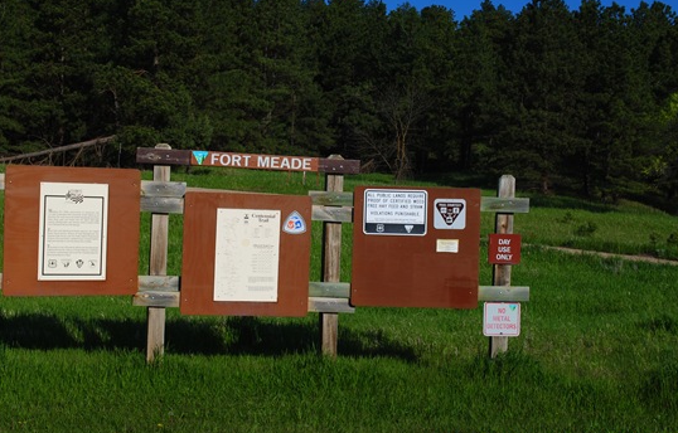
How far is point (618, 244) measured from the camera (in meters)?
22.2

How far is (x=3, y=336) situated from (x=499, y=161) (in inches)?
2148

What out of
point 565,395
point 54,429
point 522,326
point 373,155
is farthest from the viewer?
point 373,155

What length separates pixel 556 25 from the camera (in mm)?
59077

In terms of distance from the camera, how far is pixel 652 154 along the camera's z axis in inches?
2160

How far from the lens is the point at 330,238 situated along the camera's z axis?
8.12 metres

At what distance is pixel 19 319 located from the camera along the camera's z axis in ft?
31.4

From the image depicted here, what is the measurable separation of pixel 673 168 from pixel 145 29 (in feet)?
100

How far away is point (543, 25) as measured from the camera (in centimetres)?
5915

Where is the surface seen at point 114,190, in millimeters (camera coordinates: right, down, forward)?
(-1945, -223, 7596)

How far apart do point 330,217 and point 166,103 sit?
40.7 m

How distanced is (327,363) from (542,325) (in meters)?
4.42

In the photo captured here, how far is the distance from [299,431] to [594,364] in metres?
3.65

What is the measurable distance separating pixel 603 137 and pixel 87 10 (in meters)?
36.2

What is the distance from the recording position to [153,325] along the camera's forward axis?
7.74 metres

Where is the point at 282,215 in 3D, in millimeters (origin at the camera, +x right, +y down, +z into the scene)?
(-498, -6, 7831)

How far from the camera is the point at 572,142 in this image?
60062mm

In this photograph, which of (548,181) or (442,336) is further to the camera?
(548,181)

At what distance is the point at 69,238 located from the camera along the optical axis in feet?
24.7

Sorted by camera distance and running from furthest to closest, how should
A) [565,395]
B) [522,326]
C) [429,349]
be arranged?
[522,326] > [429,349] > [565,395]

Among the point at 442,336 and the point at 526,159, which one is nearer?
the point at 442,336

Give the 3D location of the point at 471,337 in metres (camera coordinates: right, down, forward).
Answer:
(1.46, 1.34, 9.79)

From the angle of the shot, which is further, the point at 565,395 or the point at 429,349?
the point at 429,349
